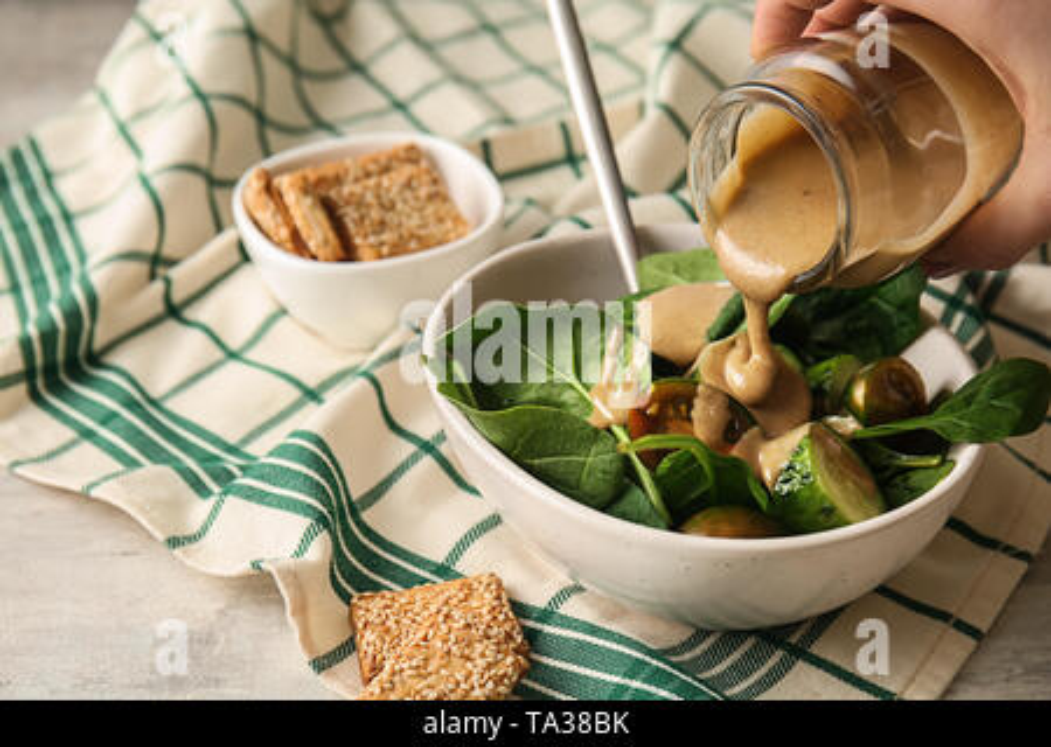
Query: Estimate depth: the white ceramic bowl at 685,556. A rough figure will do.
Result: 55 centimetres
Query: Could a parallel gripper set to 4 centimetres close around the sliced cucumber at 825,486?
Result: Yes
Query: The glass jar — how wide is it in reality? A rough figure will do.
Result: 7 centimetres
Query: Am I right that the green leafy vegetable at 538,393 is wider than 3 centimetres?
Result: Yes
